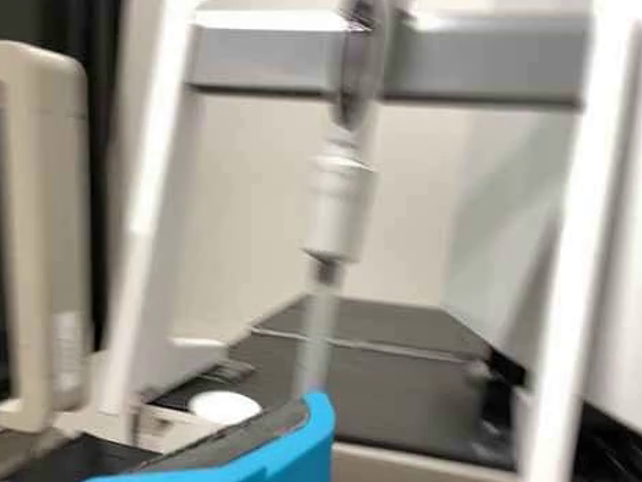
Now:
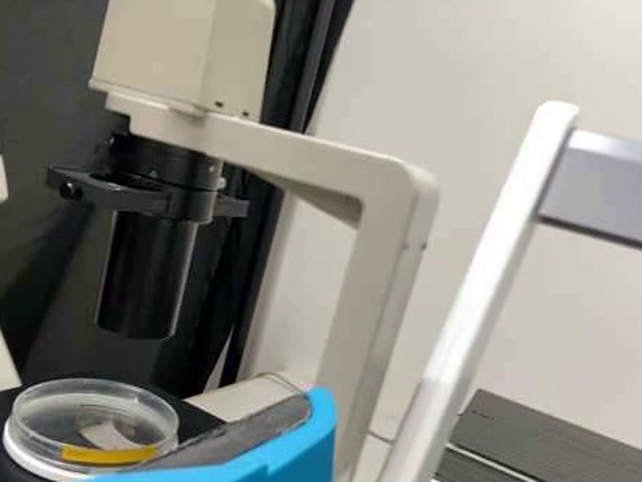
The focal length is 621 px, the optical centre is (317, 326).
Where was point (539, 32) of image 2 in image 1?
out of view
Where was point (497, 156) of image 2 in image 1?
hidden
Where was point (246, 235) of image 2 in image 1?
hidden
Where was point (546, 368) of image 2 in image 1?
[366, 264]
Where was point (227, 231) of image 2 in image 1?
hidden
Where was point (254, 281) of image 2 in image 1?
[97, 246]
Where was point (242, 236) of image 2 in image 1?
hidden
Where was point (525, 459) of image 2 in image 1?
hidden
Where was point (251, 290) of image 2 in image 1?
[97, 256]
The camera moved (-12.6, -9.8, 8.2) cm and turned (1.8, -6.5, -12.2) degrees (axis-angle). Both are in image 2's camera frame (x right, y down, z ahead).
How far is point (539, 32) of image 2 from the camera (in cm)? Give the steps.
Match in image 1: out of view, so can't triangulate
Depth by eye ≈ 83.4 cm
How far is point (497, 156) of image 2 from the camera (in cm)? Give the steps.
Match in image 1: hidden, so can't triangulate
Depth by eye ≈ 87.6 cm
